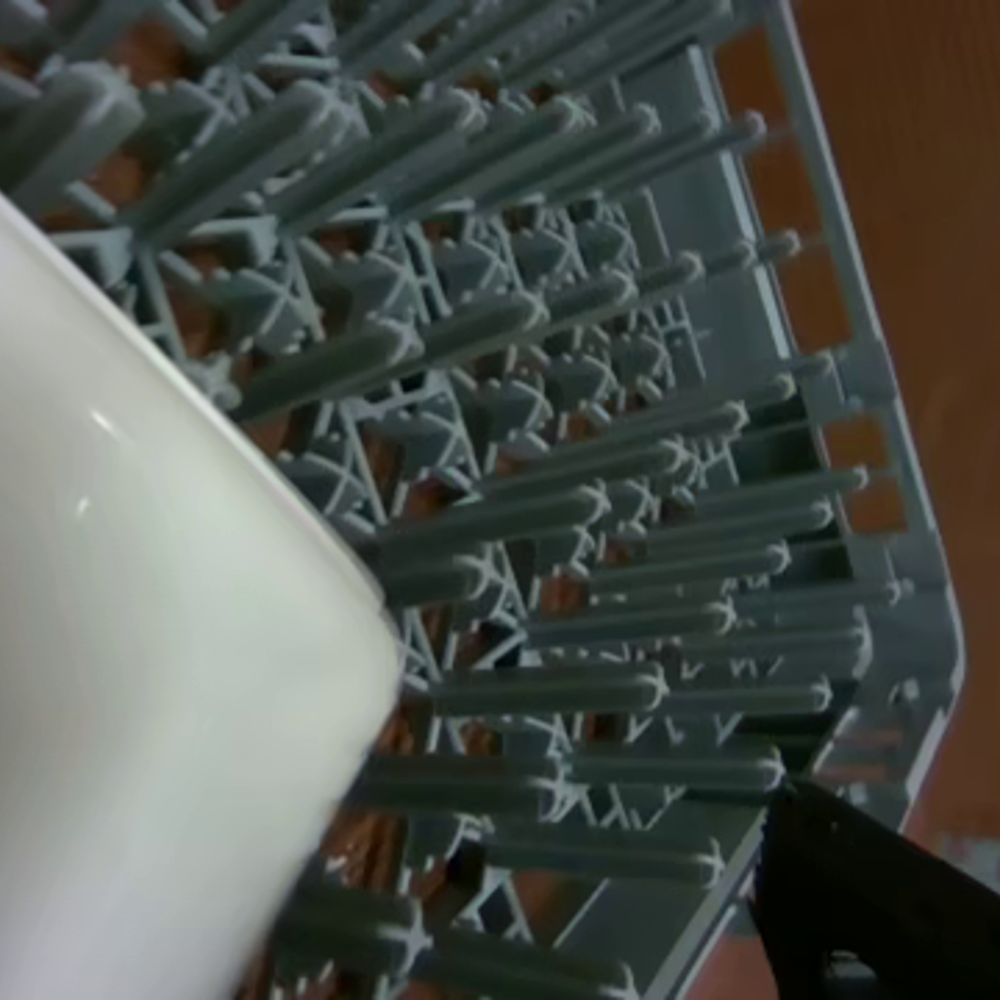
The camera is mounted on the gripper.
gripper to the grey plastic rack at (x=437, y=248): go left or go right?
Right.
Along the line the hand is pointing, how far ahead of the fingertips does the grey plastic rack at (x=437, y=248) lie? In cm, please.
26 cm.
